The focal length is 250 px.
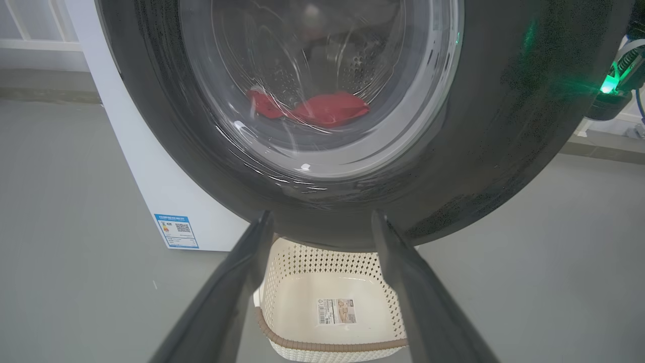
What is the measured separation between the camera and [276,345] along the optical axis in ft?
1.181

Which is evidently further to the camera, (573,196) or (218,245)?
(573,196)

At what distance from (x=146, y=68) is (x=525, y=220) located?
1136mm

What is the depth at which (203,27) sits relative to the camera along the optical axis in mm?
324

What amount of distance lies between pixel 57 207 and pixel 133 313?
480 mm

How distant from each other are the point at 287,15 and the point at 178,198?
0.381 m

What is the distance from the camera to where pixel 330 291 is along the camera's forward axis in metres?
0.579

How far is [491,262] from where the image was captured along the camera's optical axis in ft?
2.316

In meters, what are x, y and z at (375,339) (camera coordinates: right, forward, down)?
(0.107, 0.508, 0.296)

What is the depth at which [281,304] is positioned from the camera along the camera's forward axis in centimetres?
54.4

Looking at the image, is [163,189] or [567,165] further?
[567,165]

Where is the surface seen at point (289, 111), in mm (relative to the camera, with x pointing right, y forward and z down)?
(-61, 447, -155)

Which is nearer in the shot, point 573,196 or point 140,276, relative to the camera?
point 140,276

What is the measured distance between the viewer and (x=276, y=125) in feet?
1.436

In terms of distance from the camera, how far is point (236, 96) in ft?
1.303

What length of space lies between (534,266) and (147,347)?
99.9cm

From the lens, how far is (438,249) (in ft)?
2.365

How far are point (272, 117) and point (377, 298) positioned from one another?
0.460m

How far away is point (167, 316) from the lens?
0.500 m

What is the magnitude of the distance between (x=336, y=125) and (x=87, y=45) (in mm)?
368

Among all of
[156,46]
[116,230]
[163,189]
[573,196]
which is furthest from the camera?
[573,196]

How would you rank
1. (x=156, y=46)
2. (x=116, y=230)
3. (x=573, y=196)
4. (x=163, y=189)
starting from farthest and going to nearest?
1. (x=573, y=196)
2. (x=116, y=230)
3. (x=163, y=189)
4. (x=156, y=46)

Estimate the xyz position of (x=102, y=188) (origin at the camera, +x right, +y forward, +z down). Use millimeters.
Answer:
(-708, 762, -29)
